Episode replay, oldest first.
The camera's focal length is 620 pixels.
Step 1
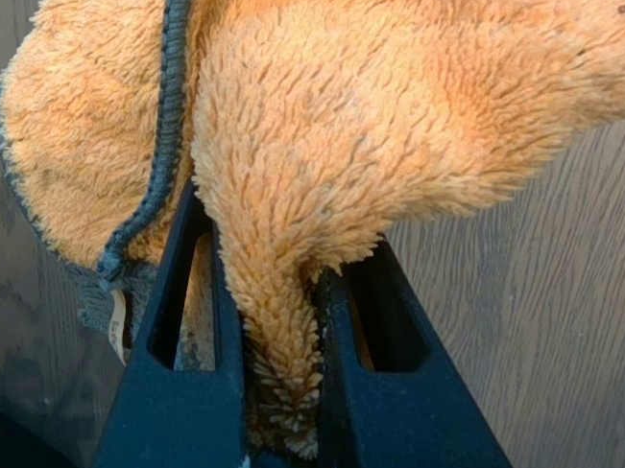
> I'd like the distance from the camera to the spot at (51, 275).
48.8 cm
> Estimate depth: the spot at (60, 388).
52.8 cm
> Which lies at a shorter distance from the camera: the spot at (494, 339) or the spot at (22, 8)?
The spot at (22, 8)
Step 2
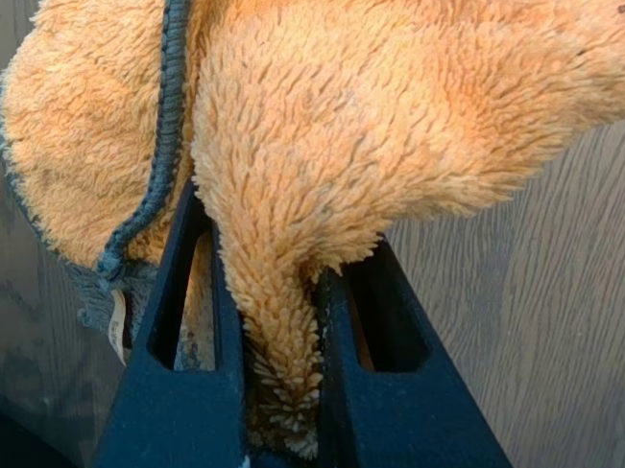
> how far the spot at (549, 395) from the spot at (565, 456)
7.2 cm
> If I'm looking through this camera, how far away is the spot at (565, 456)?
62.0 cm
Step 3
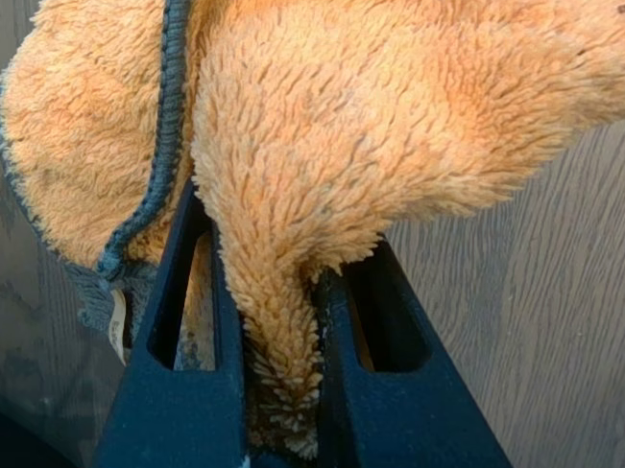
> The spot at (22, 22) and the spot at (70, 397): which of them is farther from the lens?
The spot at (70, 397)
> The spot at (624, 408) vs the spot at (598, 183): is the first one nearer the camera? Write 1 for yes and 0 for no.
0
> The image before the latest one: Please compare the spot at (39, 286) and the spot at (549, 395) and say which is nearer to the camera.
The spot at (39, 286)
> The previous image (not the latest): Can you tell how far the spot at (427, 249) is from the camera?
52.5 cm
